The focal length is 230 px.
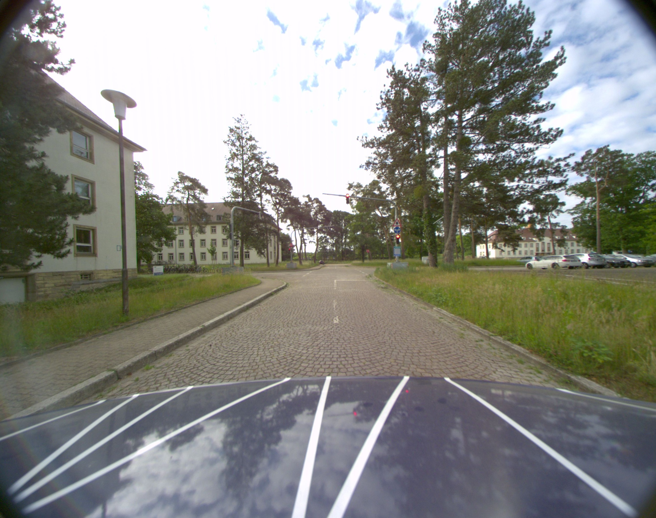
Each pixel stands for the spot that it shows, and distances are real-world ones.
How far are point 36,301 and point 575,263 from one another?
136 ft

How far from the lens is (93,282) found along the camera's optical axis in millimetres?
17099

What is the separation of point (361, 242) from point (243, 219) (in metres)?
23.6

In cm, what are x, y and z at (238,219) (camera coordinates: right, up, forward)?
(-1321, 615, 3355)

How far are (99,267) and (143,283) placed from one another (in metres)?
2.98

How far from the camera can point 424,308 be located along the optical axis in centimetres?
776

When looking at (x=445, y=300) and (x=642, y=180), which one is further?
(x=642, y=180)

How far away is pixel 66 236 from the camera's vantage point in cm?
1050

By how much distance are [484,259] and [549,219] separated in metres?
62.6

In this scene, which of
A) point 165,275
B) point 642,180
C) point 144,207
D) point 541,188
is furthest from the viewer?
point 642,180

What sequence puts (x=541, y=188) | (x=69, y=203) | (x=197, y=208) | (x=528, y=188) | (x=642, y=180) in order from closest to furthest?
1. (x=69, y=203)
2. (x=541, y=188)
3. (x=528, y=188)
4. (x=197, y=208)
5. (x=642, y=180)

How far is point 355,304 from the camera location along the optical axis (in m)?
8.27

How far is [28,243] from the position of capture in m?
8.09

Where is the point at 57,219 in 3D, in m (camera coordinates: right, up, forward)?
(-8.18, 1.27, 6.94)

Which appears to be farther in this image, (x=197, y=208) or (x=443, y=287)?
(x=197, y=208)

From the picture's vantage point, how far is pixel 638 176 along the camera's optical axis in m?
56.4

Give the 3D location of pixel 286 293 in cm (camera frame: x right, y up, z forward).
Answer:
(-224, -168, 1201)

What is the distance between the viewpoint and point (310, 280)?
18278mm

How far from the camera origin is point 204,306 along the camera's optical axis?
816 cm

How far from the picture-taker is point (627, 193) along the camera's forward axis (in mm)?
56936

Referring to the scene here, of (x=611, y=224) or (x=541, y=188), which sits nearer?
(x=541, y=188)

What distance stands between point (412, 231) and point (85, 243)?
49.7 meters

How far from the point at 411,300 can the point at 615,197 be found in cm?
8368
